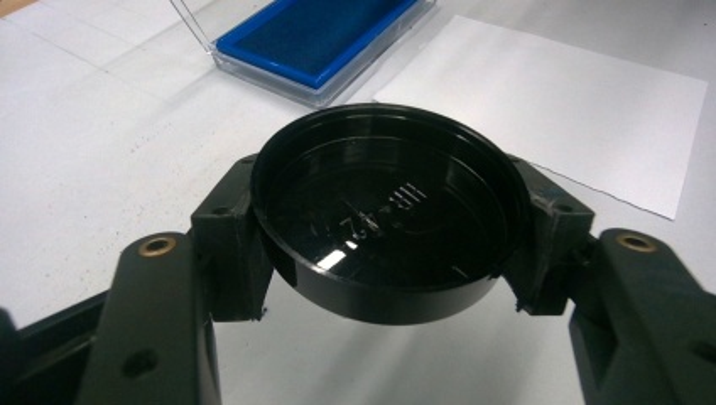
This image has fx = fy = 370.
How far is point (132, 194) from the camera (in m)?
0.179
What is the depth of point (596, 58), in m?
0.215
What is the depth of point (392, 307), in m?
0.072
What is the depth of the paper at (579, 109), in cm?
19.1
